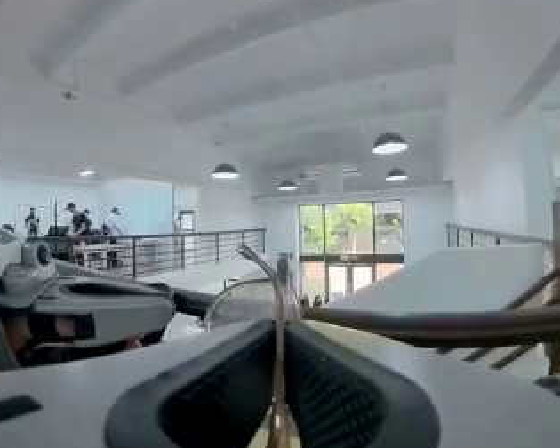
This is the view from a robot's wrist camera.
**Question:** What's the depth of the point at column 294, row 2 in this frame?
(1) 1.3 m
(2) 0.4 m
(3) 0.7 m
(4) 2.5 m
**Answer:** 4

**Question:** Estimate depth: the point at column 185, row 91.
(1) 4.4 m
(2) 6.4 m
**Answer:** 1

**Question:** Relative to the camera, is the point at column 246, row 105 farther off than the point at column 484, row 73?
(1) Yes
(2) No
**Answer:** 1

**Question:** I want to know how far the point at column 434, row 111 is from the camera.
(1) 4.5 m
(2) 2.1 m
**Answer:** 1

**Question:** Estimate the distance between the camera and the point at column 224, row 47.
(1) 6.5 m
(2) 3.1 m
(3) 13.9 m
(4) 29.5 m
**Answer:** 2

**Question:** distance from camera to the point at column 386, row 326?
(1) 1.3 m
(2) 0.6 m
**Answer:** 2

